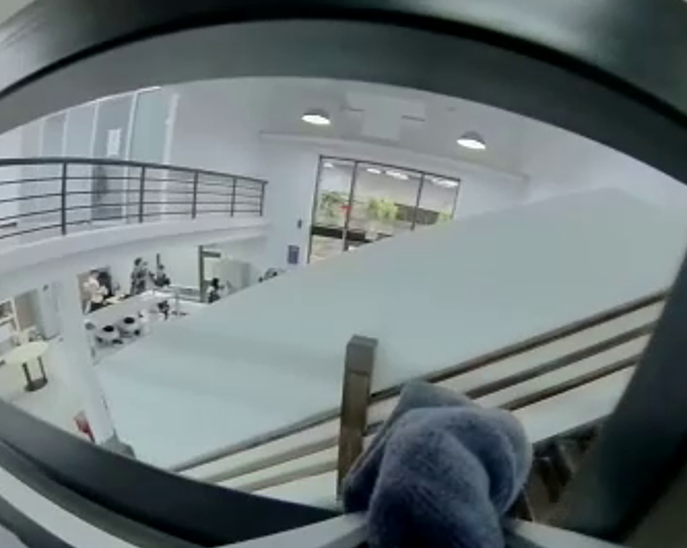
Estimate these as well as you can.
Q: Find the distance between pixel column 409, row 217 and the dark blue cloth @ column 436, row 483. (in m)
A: Roughly 7.798 m in a straight line.
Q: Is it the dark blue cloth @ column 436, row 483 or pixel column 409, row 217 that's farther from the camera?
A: My answer is pixel column 409, row 217.
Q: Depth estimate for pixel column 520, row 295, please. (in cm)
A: The camera is 136.4 cm from pixel column 520, row 295.
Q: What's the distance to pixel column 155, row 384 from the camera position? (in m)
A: 2.085 m or so.
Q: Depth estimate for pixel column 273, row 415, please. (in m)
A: Depth: 1.853 m.
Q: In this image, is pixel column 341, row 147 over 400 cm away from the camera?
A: Yes
